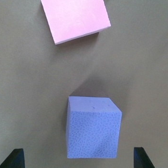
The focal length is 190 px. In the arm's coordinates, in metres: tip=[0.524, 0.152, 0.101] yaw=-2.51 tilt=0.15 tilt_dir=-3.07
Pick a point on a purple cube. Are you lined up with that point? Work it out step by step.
Purple cube: at (93, 127)
Spot straight below the gripper: (75, 127)
Error right in the image: about 0.020 m
Error up in the image: about -0.001 m
Image right, in the arm's axes = (cos(yaw), sin(yaw)) = (cos(-2.51), sin(-2.51)) = (-0.807, -0.590)
Image up, in the arm's axes = (-sin(yaw), cos(yaw)) = (0.590, -0.807)
Move = error right * image right + error up * image up = 0.020 * (-0.807, -0.590) + (-0.001) * (0.590, -0.807) = (-0.017, -0.011) m
Goal = tip + move = (0.524, 0.152) + (-0.017, -0.011) = (0.507, 0.141) m
Distance to move = sqrt((-0.017)^2 + (-0.011)^2) = 0.02025 m
Lined up (within 0.02 m)? 0.02025 >= 0.02, so no
